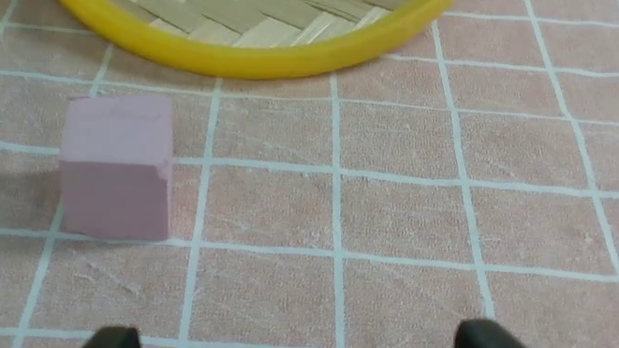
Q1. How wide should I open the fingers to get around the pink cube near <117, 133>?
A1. 3.5 cm

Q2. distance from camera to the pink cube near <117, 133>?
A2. 27.2 cm

